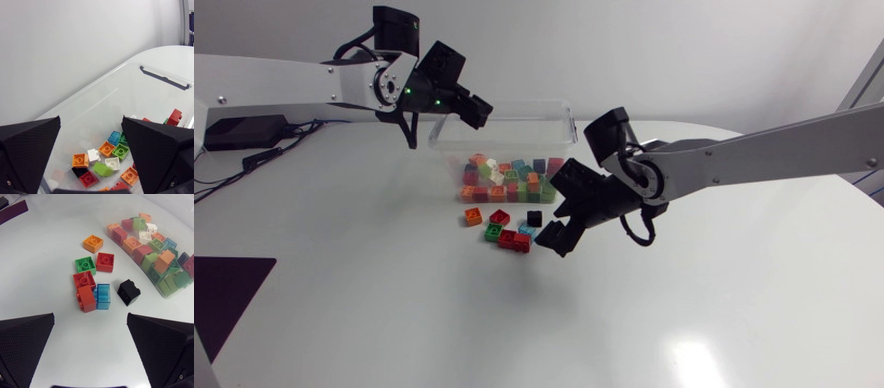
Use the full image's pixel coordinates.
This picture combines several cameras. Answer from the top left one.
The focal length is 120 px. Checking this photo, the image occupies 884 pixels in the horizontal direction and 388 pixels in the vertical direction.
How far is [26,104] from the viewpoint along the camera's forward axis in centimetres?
41.7

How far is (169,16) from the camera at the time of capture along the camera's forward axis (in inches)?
32.27

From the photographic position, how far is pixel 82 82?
1.796 feet

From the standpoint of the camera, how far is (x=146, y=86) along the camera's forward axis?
271 millimetres

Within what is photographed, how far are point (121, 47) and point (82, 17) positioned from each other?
0.28m

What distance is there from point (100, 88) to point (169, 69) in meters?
0.45

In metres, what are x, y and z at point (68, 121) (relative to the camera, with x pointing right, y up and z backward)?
(-0.053, -0.047, -0.223)

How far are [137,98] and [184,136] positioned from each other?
0.912 ft

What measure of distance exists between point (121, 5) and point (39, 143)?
672 millimetres

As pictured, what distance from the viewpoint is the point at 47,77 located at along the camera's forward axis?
0.43 meters

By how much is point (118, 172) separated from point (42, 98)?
38.1cm

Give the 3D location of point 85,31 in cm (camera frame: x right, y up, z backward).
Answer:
(-4.3, 26.5, -44.8)

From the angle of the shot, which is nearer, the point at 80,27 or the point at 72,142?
the point at 72,142

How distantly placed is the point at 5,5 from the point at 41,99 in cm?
38.3

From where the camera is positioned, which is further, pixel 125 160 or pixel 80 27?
pixel 80 27

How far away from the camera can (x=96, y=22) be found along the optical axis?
0.46m

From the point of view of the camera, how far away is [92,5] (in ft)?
1.33

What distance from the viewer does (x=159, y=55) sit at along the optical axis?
2.050 ft

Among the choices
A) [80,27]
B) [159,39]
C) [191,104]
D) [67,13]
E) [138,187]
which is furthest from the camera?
[159,39]

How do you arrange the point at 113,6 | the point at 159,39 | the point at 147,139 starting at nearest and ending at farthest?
1. the point at 147,139
2. the point at 113,6
3. the point at 159,39

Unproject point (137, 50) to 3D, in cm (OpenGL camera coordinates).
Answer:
(26.4, 29.3, -71.1)

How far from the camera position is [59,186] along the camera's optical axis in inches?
5.88

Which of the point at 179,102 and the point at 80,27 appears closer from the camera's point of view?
the point at 179,102
